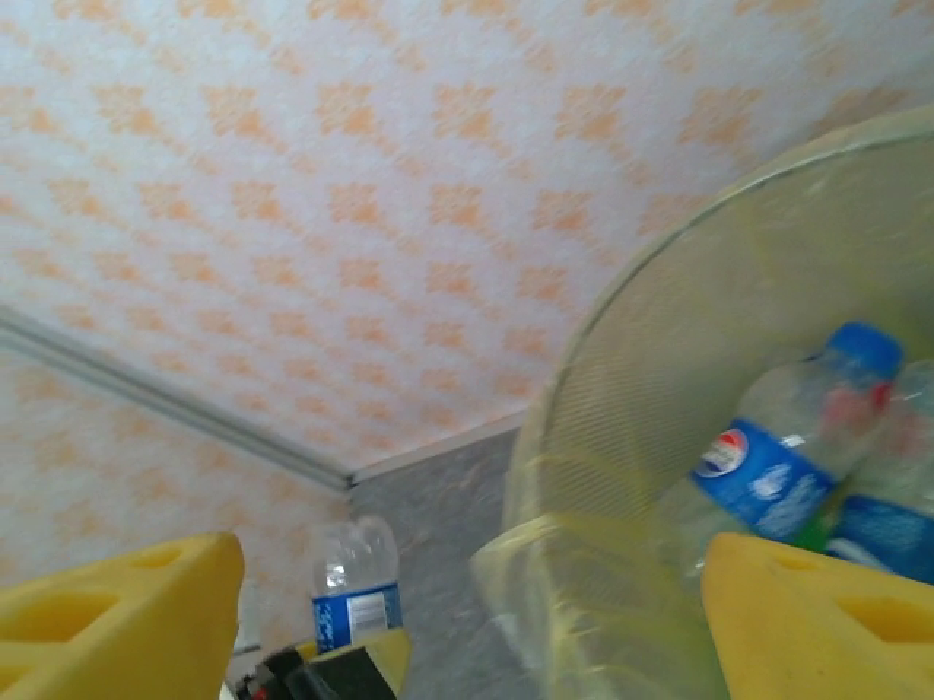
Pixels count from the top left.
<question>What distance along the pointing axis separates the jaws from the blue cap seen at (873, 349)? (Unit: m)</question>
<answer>about 0.179 m</answer>
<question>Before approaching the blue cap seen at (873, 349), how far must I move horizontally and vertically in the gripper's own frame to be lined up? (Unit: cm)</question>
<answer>right by 19.5 cm; down by 5.0 cm</answer>
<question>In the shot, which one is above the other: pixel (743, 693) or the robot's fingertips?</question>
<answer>the robot's fingertips</answer>
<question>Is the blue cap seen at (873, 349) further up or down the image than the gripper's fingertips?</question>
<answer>up</answer>
